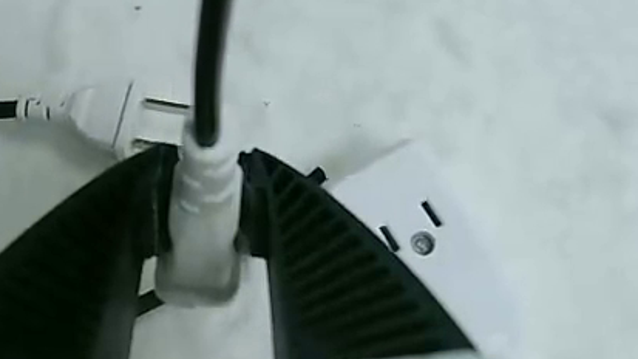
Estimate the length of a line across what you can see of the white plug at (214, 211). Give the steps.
True size ≈ 1.3 cm
Opposite edges: (170, 206), (239, 214)
Apparent size = √((239 − 170)² + (214 − 206)²) = 69 px
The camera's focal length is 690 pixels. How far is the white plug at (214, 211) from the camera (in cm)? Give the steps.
Distance = focal length × true size ÷ apparent size = 690 × 1.3 ÷ 69 = 13.0 cm
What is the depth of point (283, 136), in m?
0.20
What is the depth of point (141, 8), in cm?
22.8
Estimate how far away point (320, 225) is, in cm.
11.5
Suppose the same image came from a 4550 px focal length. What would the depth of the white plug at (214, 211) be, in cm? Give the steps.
Distance = focal length × true size ÷ apparent size = 4550 × 1.3 ÷ 69 = 85.7 cm
